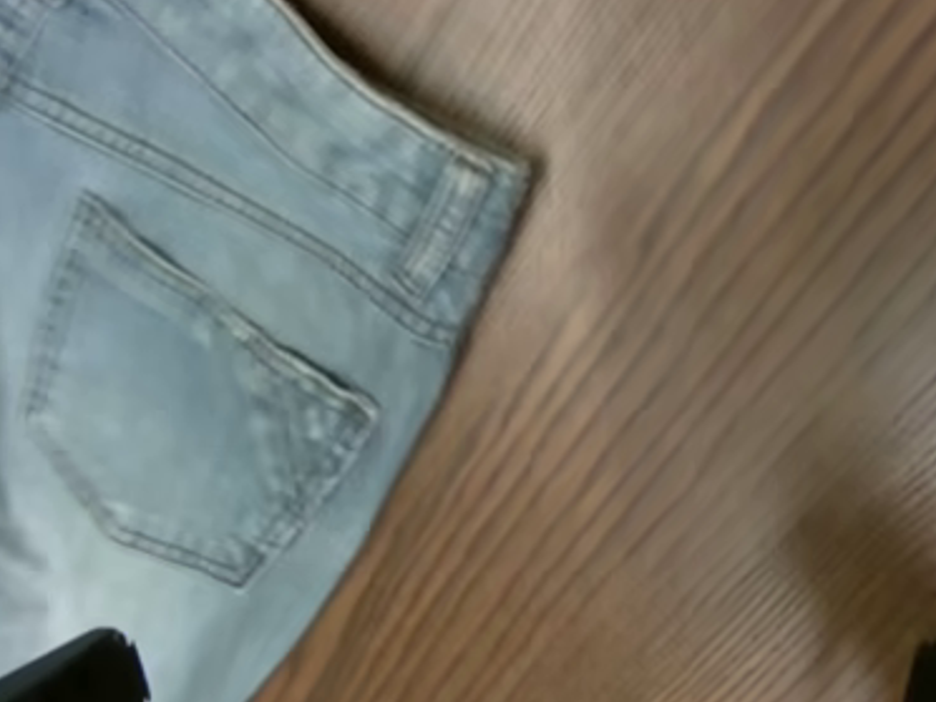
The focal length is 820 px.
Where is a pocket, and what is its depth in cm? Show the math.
Position in the image: (205, 434)
Endpoints: (42, 322), (311, 521)
Size in pixels = sqrt((311 - 42)**2 + (521 - 322)**2) = 335 px
Physical size ~ 13.2 cm
Depth = focal length * physical size / size in pixels = 820 * 13.2 / 335 = 32.3 cm
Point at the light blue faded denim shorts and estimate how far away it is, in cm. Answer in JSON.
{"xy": [114, 250], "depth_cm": 30.5}
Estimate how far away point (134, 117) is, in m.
0.287
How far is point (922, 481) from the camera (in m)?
0.276
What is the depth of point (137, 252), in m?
0.303
